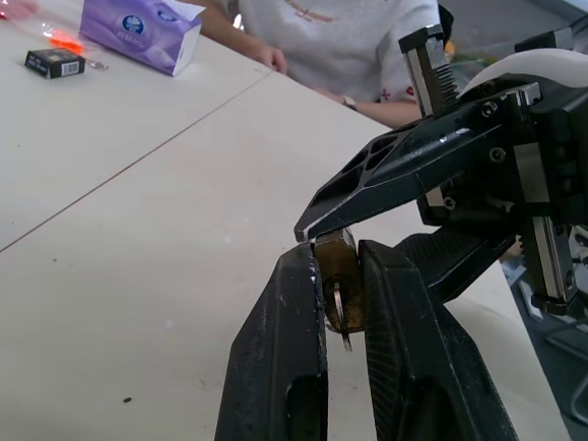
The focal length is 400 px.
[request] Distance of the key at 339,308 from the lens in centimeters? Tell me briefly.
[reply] The depth is 9 cm.
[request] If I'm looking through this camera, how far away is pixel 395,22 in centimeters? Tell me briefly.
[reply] Roughly 79 cm from the viewpoint.
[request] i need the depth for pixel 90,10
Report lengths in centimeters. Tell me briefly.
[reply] Maybe 45 cm.
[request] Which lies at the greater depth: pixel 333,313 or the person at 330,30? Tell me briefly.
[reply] The person at 330,30 is the farther one.
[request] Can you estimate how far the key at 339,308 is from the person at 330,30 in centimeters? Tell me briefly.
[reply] Close to 82 cm.
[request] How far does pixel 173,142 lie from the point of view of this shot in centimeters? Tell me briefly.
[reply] Its depth is about 38 cm.
